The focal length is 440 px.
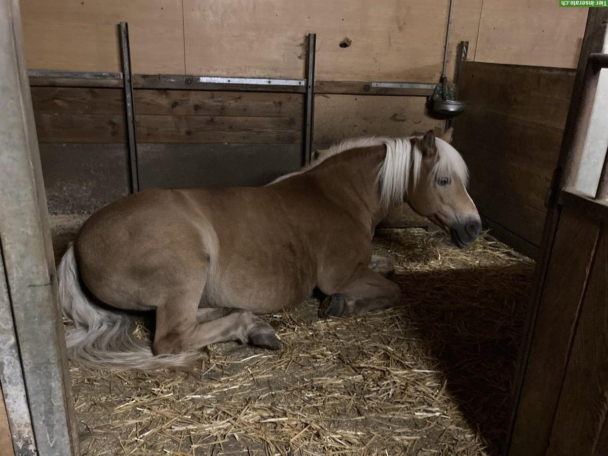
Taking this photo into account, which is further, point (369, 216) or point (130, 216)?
point (369, 216)

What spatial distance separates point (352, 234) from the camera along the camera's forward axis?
309 centimetres

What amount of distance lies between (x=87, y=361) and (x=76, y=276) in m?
0.49

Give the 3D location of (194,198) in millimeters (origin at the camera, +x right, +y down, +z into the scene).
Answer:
(-661, -179, 2648)

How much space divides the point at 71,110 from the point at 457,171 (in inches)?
145

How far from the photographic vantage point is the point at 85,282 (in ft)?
8.05

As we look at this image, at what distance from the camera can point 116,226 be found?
235 centimetres

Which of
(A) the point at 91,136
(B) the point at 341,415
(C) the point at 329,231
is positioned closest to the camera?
(B) the point at 341,415

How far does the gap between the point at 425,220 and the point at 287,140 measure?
5.67 feet

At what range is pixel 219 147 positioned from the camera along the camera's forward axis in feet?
15.3

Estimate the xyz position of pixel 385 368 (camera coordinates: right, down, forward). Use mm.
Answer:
(453, 778, 2422)

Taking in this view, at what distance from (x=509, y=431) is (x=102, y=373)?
1.99m

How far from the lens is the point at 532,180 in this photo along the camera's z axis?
3861mm

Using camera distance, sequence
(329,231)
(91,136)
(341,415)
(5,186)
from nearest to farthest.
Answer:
(5,186)
(341,415)
(329,231)
(91,136)

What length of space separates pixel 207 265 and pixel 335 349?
2.96 feet

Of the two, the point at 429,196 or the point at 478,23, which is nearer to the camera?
the point at 429,196

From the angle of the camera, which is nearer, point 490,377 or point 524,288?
point 490,377

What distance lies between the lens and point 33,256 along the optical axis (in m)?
1.36

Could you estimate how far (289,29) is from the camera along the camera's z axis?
175 inches

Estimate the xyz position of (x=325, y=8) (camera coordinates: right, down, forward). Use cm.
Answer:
(21, -223, 445)

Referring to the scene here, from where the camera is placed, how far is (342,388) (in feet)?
7.47

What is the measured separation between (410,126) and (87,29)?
135 inches

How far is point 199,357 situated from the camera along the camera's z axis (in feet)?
8.00
